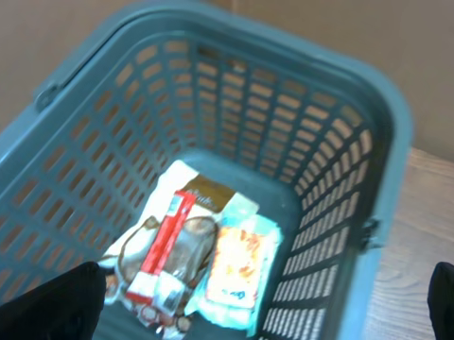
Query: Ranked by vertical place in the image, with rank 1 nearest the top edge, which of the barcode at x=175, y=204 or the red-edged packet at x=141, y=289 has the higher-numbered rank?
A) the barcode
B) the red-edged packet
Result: B
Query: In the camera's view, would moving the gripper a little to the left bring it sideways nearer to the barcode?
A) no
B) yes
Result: B
